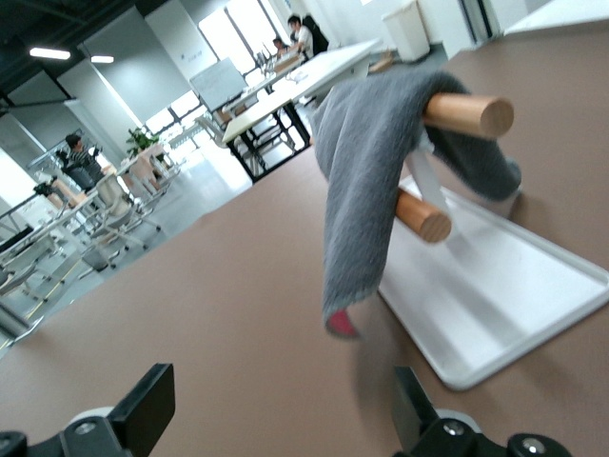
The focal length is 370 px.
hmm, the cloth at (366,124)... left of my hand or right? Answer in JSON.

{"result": "right"}

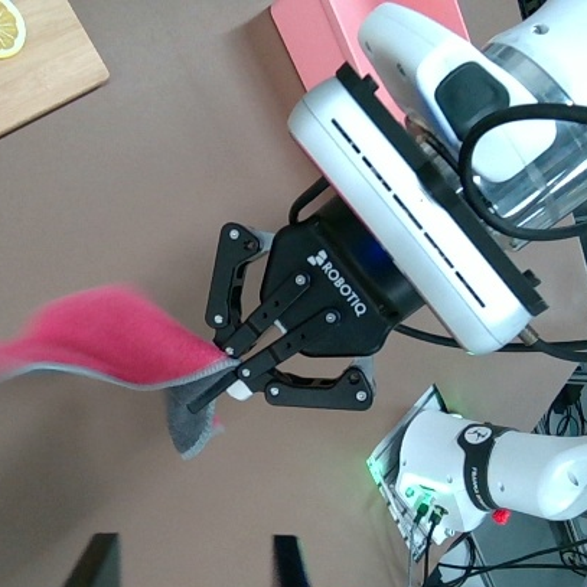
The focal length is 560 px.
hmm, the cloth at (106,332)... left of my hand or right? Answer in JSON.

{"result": "left"}

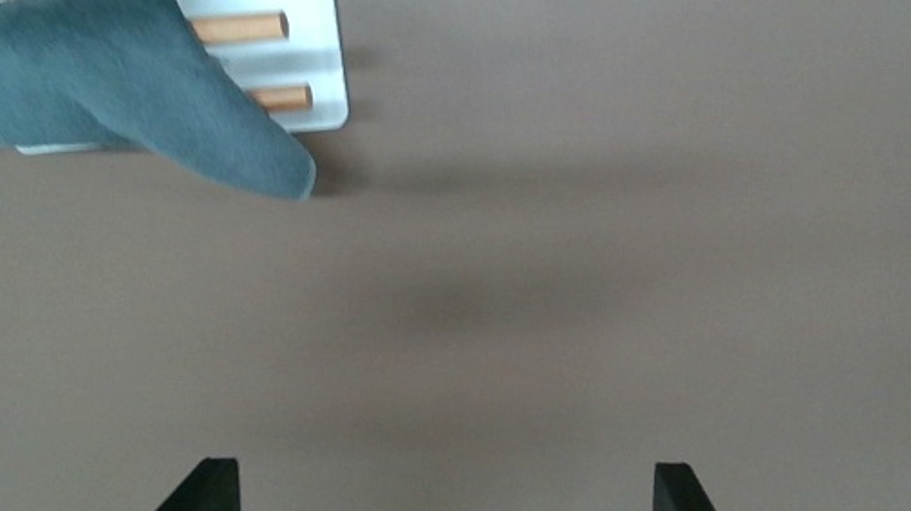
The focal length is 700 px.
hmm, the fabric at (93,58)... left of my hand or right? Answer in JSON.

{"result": "left"}

